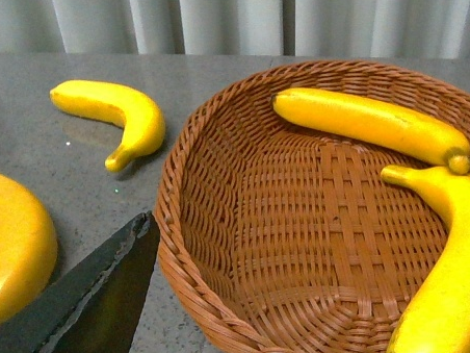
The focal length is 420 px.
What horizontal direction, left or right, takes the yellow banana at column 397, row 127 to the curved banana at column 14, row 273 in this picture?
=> left
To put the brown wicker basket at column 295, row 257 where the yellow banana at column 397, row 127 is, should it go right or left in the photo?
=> right
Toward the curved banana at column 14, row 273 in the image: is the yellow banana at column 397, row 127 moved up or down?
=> down
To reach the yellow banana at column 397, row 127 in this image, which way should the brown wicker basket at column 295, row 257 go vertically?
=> up
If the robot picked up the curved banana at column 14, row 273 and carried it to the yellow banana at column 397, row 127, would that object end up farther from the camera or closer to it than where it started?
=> farther
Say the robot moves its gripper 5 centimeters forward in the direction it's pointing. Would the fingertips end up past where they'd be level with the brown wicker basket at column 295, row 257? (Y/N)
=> N
